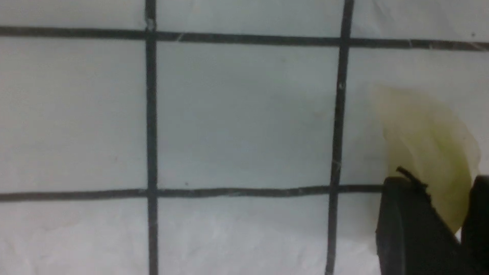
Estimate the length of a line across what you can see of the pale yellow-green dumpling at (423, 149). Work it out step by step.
Physical span ~ 1.9 cm
Endpoints: (406, 169), (455, 115)
Apparent span = sqrt((455 - 406)**2 + (169 - 115)**2) = 73 px
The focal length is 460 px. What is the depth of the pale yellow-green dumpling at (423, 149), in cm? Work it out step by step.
Distance from the camera = focal length * physical span / apparent span = 460 * 1.9 / 73 = 12.0 cm
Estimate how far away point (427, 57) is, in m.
0.118
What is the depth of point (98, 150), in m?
0.112
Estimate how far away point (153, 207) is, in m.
0.117
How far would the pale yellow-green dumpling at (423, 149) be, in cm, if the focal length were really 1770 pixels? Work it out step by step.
Distance from the camera = focal length * physical span / apparent span = 1770 * 1.9 / 73 = 46.1 cm
